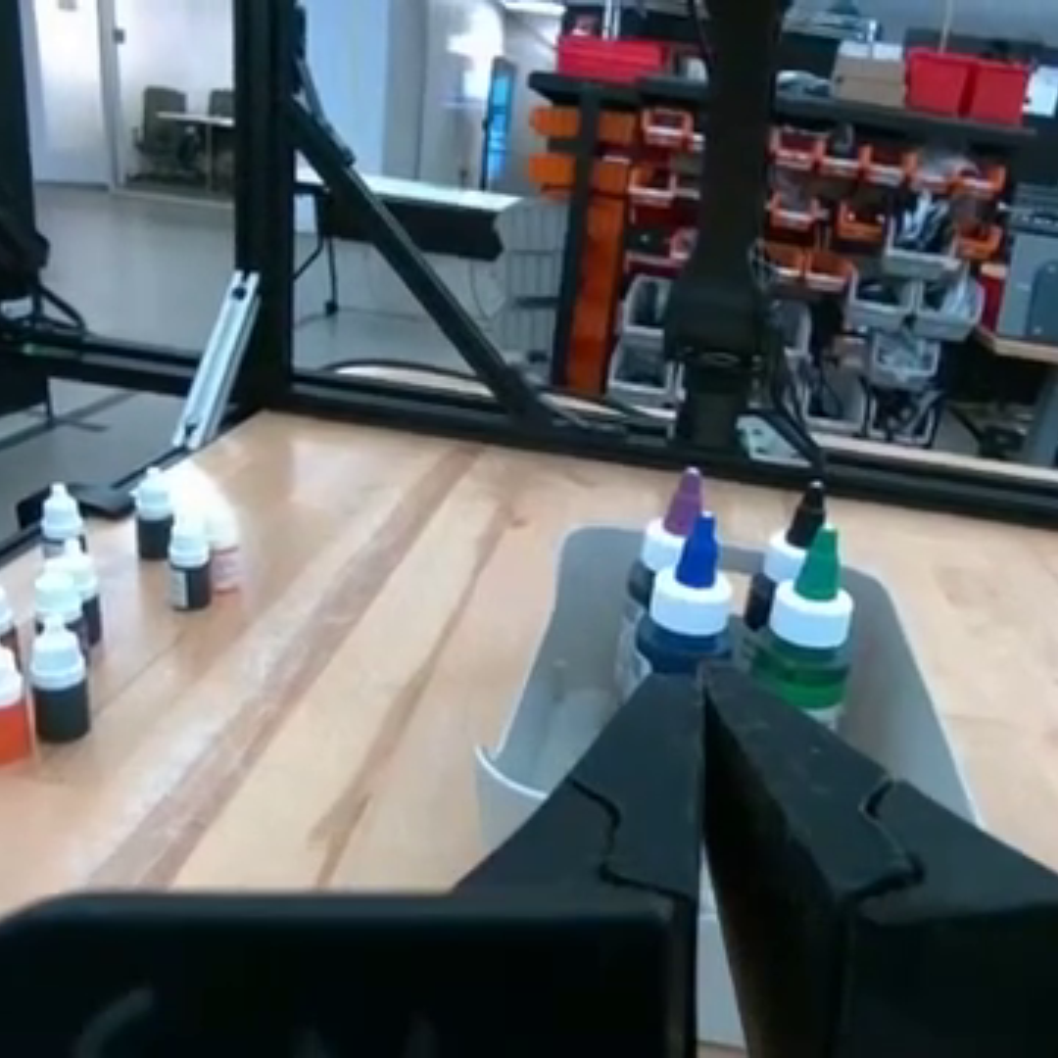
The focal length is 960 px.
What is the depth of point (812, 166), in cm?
214.6
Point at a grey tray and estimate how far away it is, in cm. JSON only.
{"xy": [889, 730], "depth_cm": 33.2}
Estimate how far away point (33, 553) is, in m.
0.50
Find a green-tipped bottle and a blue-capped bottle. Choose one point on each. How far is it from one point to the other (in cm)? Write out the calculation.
Green-tipped bottle: pixel (797, 662), depth ≈ 33.6 cm
Blue-capped bottle: pixel (700, 606), depth ≈ 32.6 cm
Difference in the image plane ≈ 4.0 cm
Depth difference = 33.6 − 32.6 = 1.0 cm
Total distance = √(difference in the image plane² + depth difference²) = √(4.0² + 1.0²) = 4.1 cm
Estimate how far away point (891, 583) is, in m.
0.61
